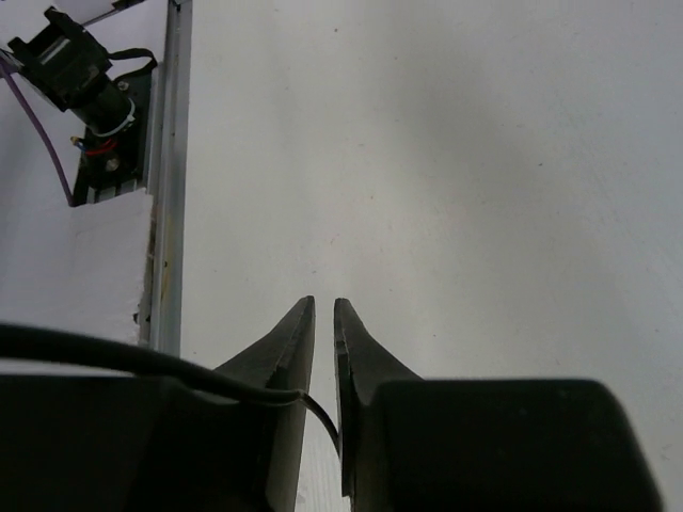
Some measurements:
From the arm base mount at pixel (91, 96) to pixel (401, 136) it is 36.5 centimetres.
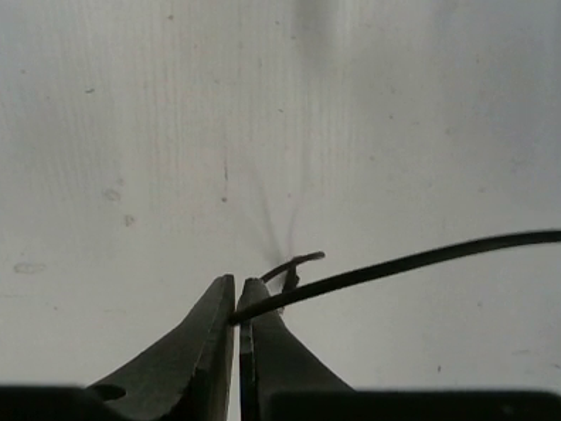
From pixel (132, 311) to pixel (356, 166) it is 14.1 centimetres.
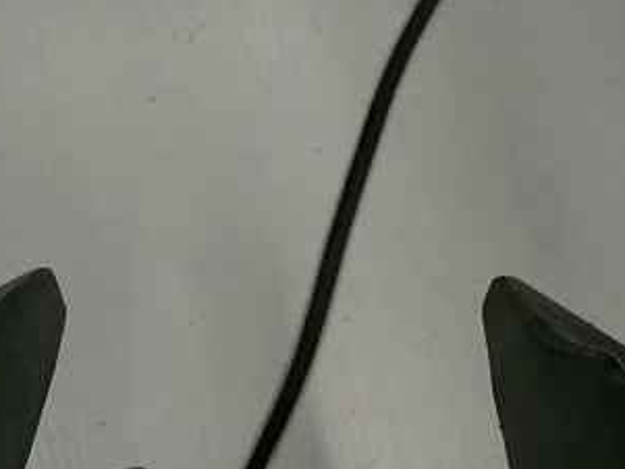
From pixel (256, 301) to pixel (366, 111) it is 9.4 centimetres.
